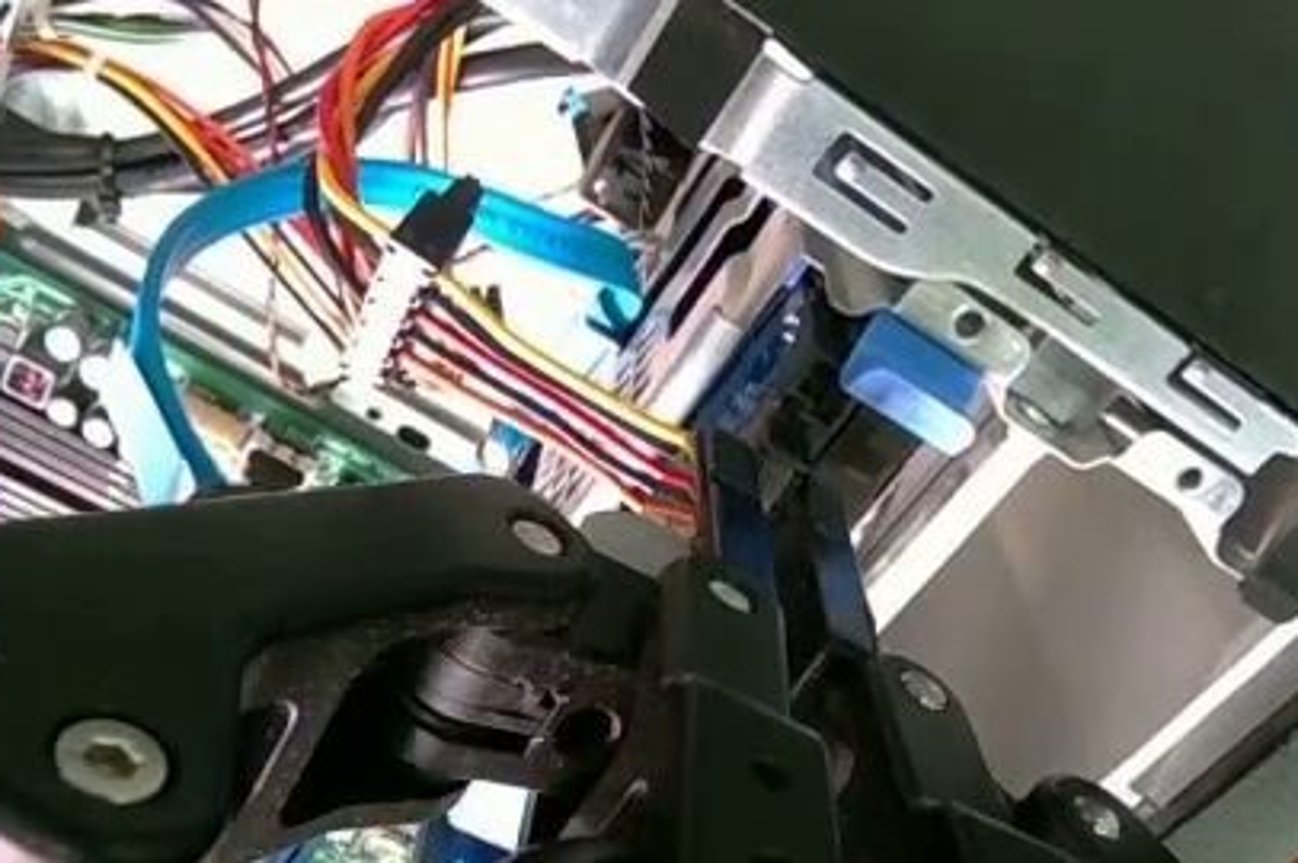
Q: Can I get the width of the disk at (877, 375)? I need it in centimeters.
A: ~1.0 cm.
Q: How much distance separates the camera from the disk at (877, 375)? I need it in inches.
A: ~5.8 in.
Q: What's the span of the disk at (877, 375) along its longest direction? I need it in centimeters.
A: ~1.7 cm.
